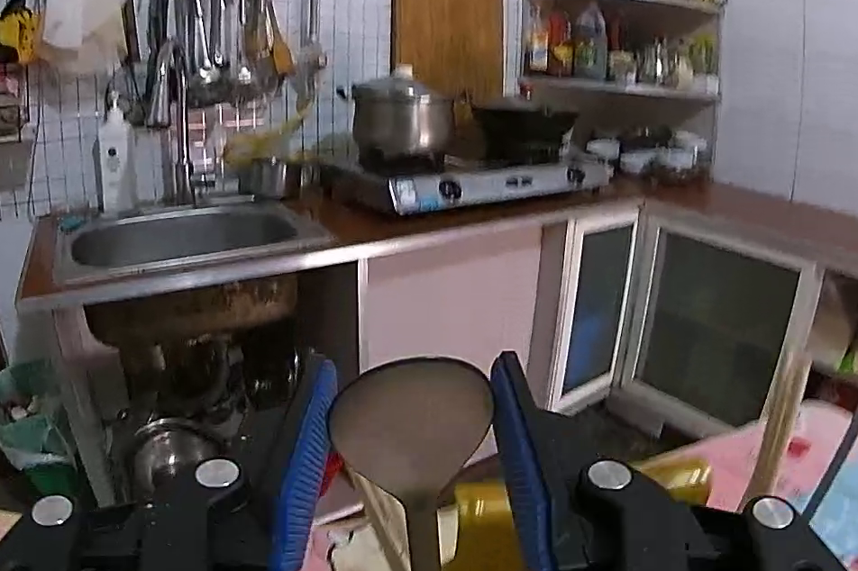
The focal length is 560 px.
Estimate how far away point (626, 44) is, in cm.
183.3
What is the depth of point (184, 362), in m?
1.300
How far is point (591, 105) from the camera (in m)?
2.055
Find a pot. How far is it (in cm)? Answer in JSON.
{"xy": [403, 117], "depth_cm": 122.2}
